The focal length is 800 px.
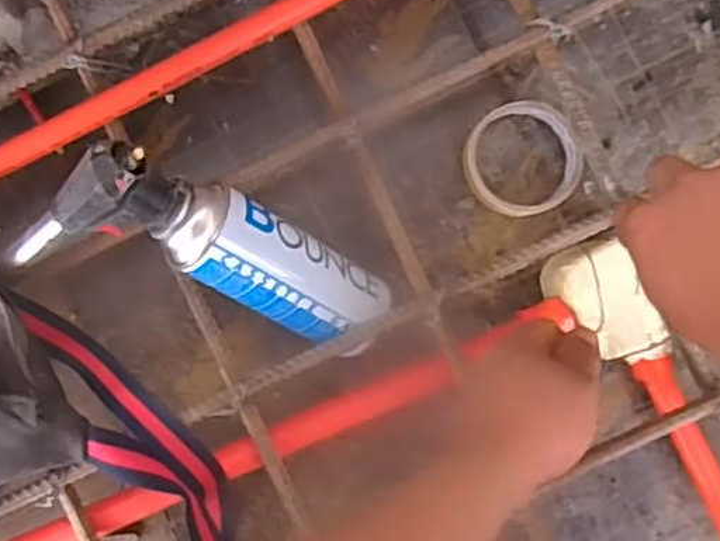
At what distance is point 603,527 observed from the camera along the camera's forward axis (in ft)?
2.21

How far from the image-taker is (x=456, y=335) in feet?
2.17

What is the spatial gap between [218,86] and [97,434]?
11.91 inches

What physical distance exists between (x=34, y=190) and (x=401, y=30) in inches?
13.04

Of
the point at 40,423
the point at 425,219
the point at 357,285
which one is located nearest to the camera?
the point at 40,423

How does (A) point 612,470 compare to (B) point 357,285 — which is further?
(A) point 612,470

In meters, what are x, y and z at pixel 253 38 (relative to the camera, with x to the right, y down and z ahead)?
(-0.078, -0.168, 0.574)

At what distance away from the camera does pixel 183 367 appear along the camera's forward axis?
0.65 metres

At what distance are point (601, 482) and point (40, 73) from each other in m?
0.57

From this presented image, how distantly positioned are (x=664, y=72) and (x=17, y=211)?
1.757 ft

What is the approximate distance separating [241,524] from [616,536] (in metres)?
0.30

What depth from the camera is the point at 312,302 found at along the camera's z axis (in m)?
0.57

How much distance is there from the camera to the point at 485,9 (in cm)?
67.1

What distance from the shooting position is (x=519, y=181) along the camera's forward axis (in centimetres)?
66.6

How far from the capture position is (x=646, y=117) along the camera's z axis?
2.213ft

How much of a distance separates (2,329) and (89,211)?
0.360 ft

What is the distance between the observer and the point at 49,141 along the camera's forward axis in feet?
1.83

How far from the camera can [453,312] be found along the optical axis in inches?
26.00

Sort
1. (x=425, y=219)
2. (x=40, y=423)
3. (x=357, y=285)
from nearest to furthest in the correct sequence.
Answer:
(x=40, y=423), (x=357, y=285), (x=425, y=219)

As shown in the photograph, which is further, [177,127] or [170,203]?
[177,127]

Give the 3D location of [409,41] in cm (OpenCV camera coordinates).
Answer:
(3.8, -18.8, 67.0)

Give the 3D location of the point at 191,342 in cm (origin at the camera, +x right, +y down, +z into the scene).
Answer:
(-14.0, 5.9, 65.1)
